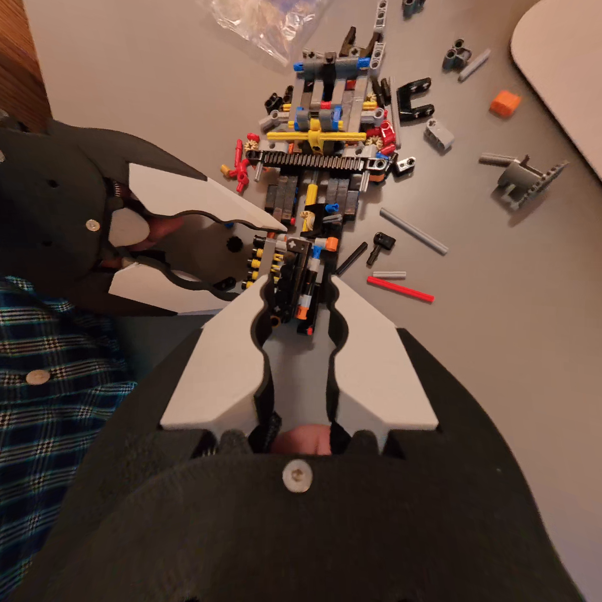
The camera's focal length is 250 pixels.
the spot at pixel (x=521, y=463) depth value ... 0.162 m
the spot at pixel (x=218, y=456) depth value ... 0.052 m
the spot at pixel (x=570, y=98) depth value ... 0.164 m
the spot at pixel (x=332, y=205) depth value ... 0.181 m
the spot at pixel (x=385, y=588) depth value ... 0.037 m
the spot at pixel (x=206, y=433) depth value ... 0.061 m
